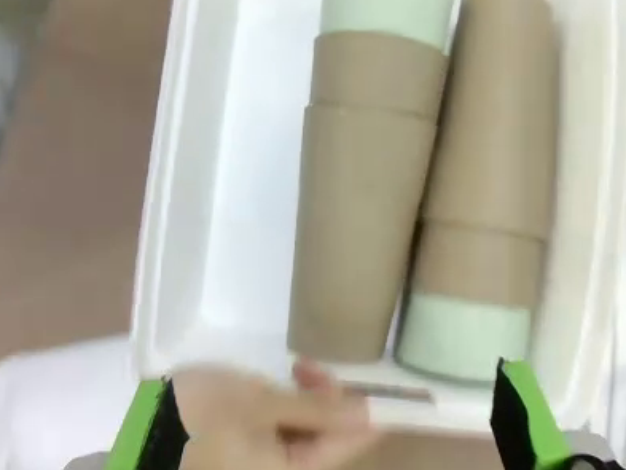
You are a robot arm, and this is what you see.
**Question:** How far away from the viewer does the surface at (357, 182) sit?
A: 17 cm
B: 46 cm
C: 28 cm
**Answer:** C

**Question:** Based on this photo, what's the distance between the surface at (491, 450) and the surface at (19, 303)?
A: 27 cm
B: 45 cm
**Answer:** B

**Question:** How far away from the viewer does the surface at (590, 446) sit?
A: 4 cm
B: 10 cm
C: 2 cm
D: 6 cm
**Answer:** B

